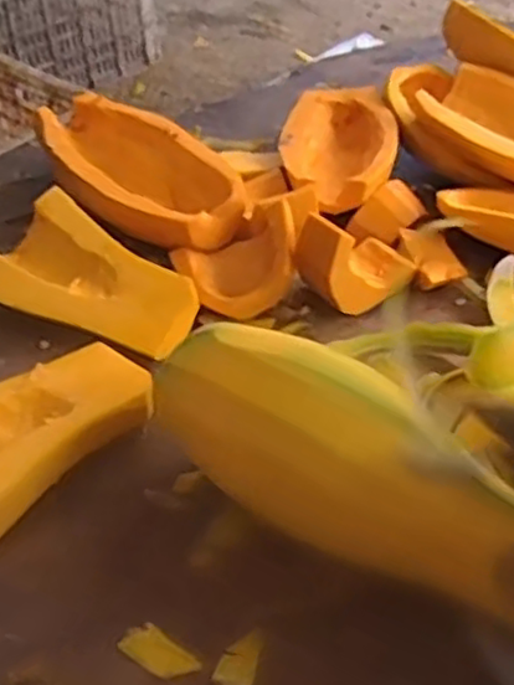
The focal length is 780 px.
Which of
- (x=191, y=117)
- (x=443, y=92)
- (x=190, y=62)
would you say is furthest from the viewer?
(x=190, y=62)

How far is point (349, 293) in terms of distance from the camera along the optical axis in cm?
65.8

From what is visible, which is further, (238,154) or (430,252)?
(238,154)

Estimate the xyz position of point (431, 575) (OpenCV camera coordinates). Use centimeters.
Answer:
(9.7, 12.9, 41.5)

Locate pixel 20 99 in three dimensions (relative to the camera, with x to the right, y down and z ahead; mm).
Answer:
(-384, -394, 1351)

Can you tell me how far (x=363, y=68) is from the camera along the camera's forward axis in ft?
3.39

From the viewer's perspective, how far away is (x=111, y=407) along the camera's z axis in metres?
0.54

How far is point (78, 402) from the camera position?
0.54 metres

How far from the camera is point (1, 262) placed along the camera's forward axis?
671 mm

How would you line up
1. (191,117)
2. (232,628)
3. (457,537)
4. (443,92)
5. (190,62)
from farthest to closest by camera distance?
(190,62)
(191,117)
(443,92)
(232,628)
(457,537)

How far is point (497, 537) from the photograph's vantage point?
410 mm

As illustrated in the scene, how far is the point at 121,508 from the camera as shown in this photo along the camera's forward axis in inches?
20.82

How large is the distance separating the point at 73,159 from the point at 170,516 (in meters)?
0.37

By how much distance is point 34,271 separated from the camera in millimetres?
674

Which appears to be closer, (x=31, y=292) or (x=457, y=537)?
(x=457, y=537)

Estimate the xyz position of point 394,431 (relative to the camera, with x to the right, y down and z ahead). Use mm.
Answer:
(79, 51, 436)

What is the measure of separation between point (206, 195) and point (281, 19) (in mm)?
1634

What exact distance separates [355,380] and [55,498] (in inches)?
8.98

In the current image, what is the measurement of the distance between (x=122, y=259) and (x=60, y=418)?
0.585ft

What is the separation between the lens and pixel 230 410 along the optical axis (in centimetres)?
45.4

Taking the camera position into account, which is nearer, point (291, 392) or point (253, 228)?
point (291, 392)

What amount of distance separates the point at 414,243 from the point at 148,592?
0.41 m

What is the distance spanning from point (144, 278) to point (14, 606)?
0.916ft
